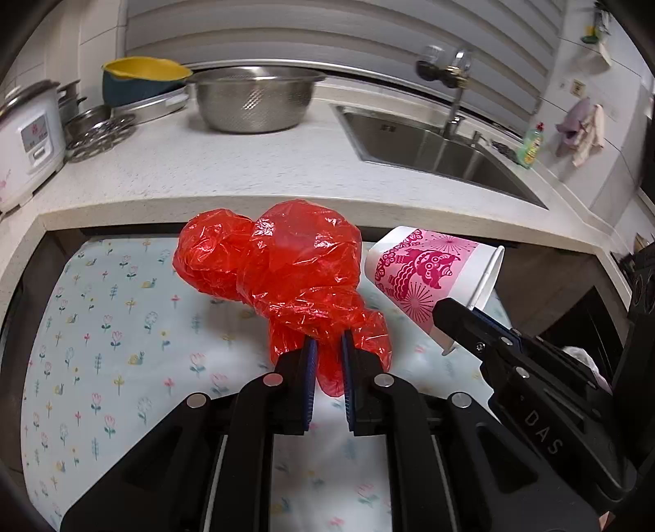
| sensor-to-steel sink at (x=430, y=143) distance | 714 mm |
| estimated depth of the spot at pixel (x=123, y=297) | 228 mm |
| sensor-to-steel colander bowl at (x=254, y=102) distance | 343 mm |
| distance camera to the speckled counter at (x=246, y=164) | 316 mm |
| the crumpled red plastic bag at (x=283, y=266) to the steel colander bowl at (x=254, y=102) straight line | 373 mm |
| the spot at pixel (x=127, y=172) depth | 274 mm |
